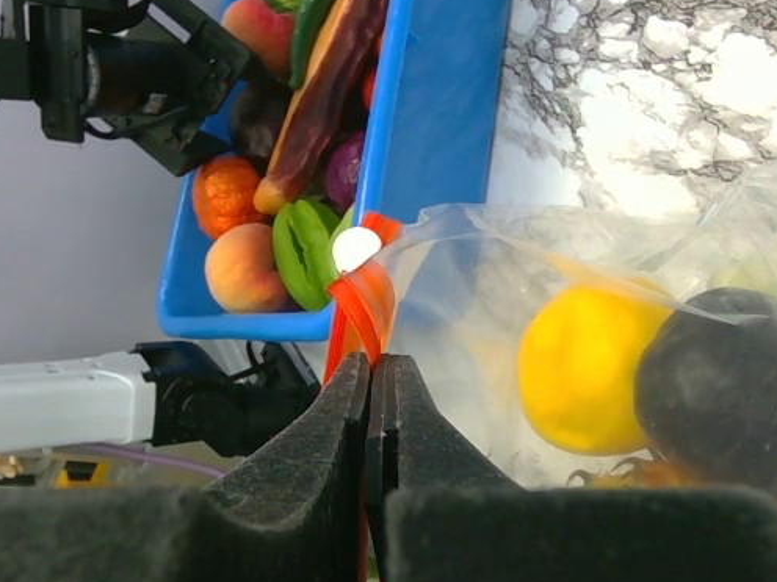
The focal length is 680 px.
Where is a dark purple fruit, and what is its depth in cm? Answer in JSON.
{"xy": [749, 385], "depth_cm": 19.8}
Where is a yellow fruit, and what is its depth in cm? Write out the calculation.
Pixel: (588, 335)
Opposite edges: (572, 452), (601, 290)
Size in pixels = √((601 - 572)² + (452 - 290)²) = 165 px
True size ≈ 6.1 cm
Distance = focal length × true size / size in pixels = 680 × 6.1 / 165 = 25.1 cm
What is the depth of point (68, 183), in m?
0.705
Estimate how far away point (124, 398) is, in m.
0.503
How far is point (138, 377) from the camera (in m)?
0.508
